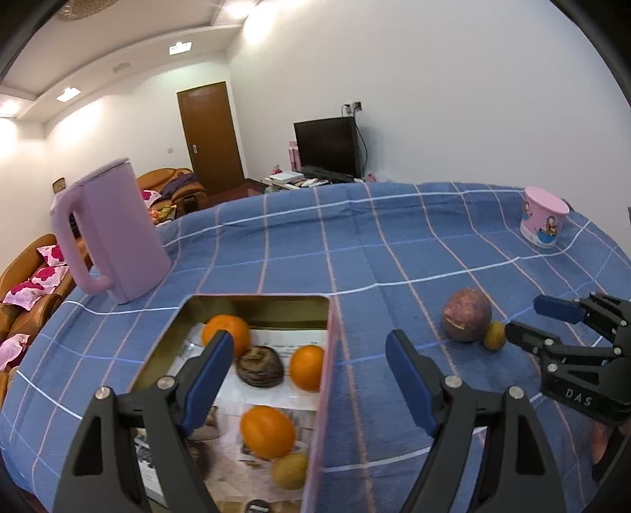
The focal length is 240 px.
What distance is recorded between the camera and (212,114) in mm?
3296

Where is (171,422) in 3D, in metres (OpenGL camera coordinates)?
(-0.040, -0.045, -0.052)

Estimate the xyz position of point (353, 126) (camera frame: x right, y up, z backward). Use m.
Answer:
(0.291, 0.926, -1.348)

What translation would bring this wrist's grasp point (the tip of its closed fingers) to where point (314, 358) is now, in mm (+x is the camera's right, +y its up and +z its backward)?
(5, -29, -36)

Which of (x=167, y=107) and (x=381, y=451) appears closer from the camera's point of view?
(x=381, y=451)

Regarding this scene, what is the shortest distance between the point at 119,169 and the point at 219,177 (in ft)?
13.604

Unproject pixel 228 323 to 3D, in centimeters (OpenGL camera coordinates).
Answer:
(-7.1, -4.8, -20.2)

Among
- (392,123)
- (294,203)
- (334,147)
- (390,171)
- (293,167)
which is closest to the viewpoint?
(294,203)

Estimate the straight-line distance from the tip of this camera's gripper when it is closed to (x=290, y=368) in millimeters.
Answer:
57

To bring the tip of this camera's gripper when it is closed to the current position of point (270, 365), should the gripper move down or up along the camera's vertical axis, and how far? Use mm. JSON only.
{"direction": "down", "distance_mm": 40}

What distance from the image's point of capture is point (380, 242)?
1.132ft

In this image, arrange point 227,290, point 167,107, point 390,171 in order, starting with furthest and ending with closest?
point 167,107, point 390,171, point 227,290

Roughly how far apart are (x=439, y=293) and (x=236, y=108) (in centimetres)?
448.2

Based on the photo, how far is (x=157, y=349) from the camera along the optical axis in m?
0.171

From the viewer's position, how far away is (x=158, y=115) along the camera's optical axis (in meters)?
2.787

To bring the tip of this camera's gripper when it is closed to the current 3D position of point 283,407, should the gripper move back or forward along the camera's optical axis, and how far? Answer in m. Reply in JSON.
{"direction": "forward", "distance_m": 0.033}

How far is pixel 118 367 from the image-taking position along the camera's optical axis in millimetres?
195

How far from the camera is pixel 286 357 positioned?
20.3 cm

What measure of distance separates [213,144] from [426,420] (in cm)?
448.7

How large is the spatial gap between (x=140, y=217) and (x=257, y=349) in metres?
0.295

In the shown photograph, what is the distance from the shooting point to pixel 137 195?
30.0 cm

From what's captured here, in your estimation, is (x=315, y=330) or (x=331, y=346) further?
(x=315, y=330)

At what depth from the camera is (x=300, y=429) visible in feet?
0.481

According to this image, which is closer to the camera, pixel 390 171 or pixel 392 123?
pixel 392 123

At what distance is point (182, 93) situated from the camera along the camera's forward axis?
282.2 cm

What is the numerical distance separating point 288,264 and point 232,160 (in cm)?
427.9

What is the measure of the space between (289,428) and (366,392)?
0.067 meters
